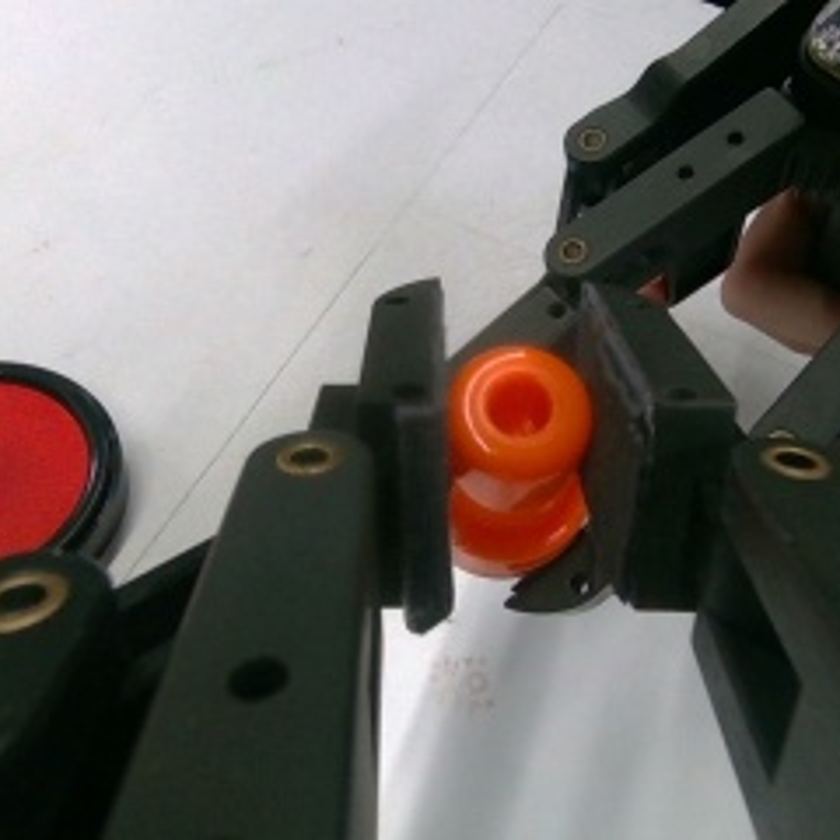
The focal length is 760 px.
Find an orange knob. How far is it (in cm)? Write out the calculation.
Pixel: (516, 393)
Edge pixels: (519, 348), (519, 572)
Apparent size = 572 - 348 = 224 px
Real size ≈ 3.1 cm
Depth = focal length × real size / apparent size = 760 × 3.1 / 224 = 10.5 cm
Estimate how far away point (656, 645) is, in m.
0.19
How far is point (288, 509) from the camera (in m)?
0.07
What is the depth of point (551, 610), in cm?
11.5
